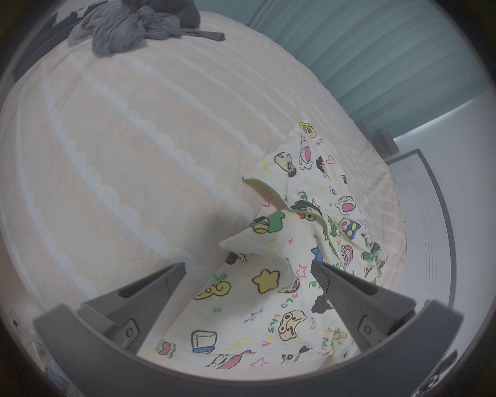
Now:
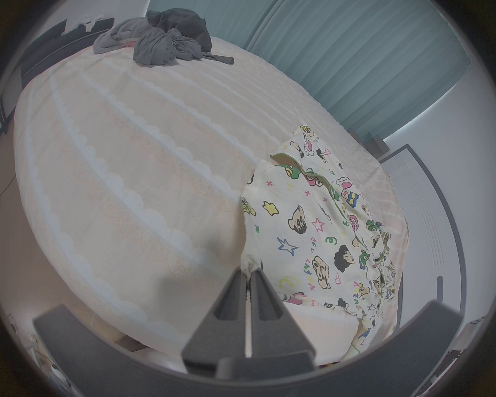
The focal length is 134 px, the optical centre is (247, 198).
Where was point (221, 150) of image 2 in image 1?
[160, 181]
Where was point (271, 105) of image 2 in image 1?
[263, 92]
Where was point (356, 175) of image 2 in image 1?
[361, 183]
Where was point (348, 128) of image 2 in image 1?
[358, 121]
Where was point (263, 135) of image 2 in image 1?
[238, 142]
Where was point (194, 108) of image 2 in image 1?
[138, 111]
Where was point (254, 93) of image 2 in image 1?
[241, 77]
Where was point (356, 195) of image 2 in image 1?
[356, 225]
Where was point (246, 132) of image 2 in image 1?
[208, 142]
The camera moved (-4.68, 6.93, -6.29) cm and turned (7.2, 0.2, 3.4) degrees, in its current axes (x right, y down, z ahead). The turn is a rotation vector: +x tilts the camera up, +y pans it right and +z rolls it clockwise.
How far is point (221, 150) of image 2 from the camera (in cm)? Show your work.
Same point in image 1: (160, 181)
Lens distortion: too large to triangulate
Estimated depth ≈ 17.6 cm
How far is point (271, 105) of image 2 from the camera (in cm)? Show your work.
Same point in image 1: (263, 92)
Lens distortion: too large to triangulate
Estimated depth ≈ 32.9 cm
